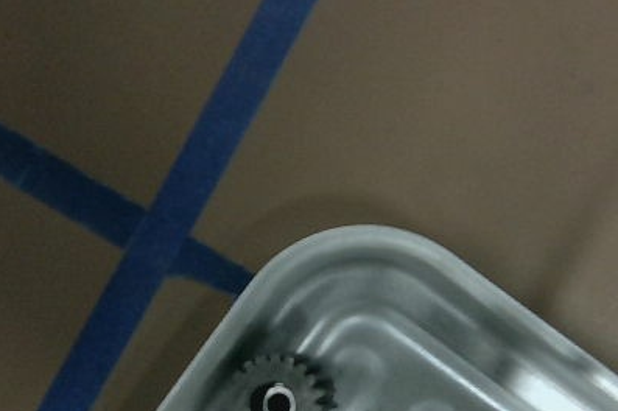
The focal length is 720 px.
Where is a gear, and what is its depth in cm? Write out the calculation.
Pixel: (284, 397)
Endpoints: (232, 407), (332, 407)
Apparent span = 332 - 232 = 100 px
True span ≈ 2.0 cm
Depth = focal length * true span / apparent span = 720 * 2.0 / 100 = 14.4 cm
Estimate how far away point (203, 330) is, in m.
0.158
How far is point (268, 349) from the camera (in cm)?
15.4
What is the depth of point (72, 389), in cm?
15.8
